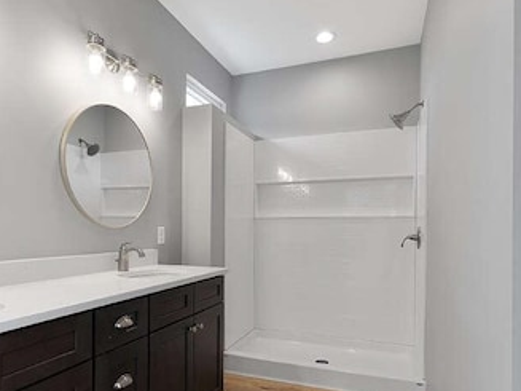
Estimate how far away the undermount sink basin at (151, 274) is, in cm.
197.2
